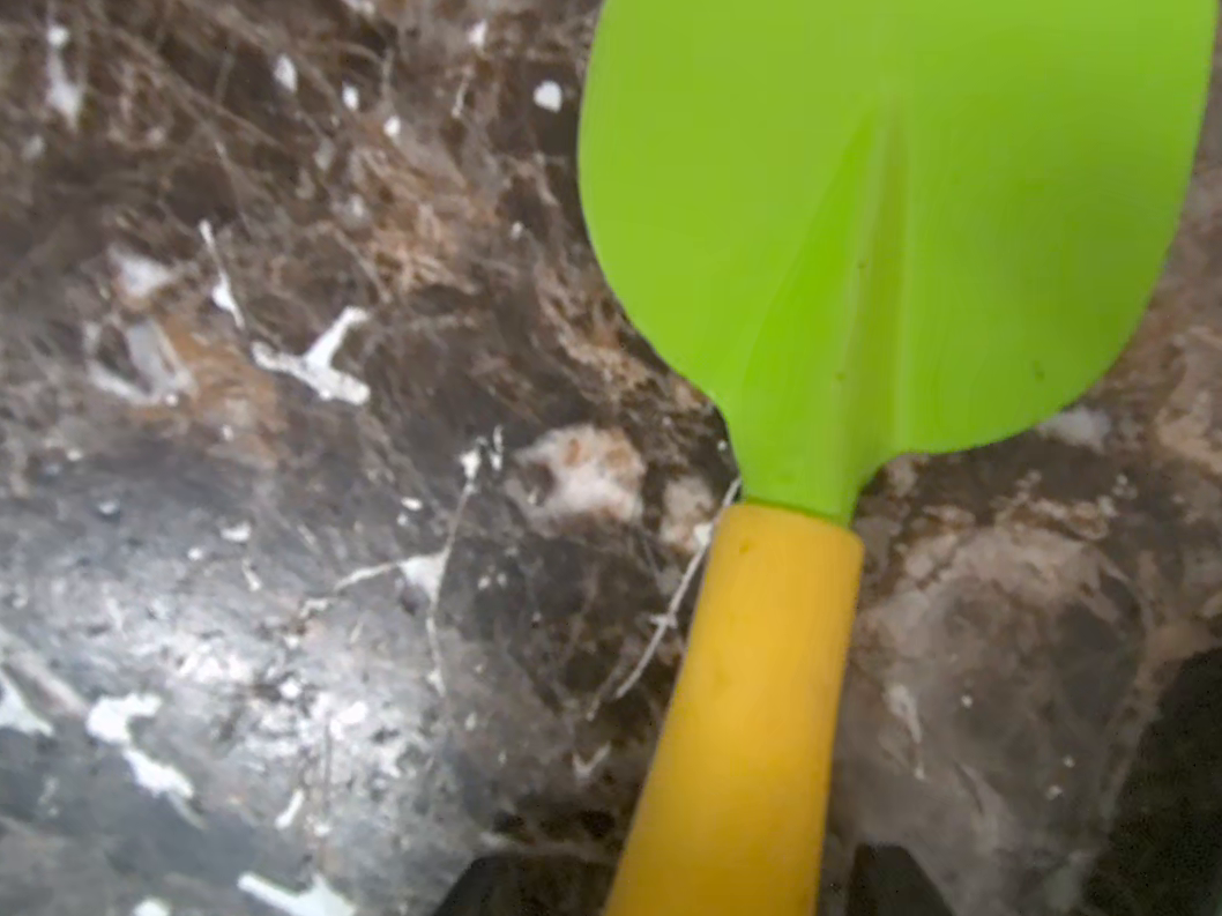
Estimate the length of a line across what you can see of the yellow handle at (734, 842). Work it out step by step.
Actual size ≈ 2.0 cm
Endpoints: (634, 820), (819, 862)
Size in pixels = √((819 − 634)² + (862 − 820)²) = 190 px
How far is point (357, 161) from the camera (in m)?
0.095
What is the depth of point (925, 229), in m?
0.088
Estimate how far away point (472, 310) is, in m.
0.096
